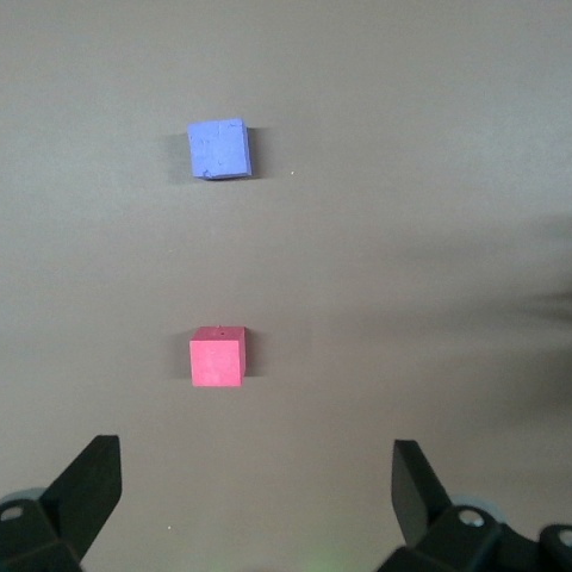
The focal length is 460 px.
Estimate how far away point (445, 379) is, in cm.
61.6
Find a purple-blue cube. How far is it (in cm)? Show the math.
Position in the image: (219, 154)
Edges: (216, 121), (222, 178)
Size in pixels = √((222 - 216)² + (178 - 121)²) = 57 px
Physical size ≈ 6.1 cm
Depth = focal length · physical size / size in pixels = 460 · 6.1 / 57 = 49.2 cm
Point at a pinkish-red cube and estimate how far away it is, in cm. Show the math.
Position in the image: (217, 346)
Edges: (217, 327), (217, 386)
Size in pixels = 386 - 327 = 59 px
Physical size ≈ 7.5 cm
Depth = focal length · physical size / size in pixels = 460 · 7.5 / 59 = 58.5 cm
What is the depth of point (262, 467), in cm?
64.6
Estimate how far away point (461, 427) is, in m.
0.629
